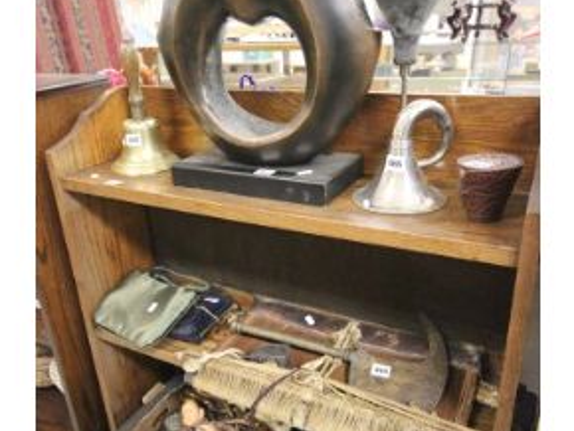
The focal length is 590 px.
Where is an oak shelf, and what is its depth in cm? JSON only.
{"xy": [323, 220], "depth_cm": 90.6}
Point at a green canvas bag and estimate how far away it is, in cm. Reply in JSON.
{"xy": [145, 307], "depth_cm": 130.0}
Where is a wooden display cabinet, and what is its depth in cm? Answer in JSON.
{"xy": [60, 305], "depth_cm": 129.0}
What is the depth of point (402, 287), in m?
1.210
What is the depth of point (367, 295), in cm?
125.4
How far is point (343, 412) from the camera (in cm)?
105.1
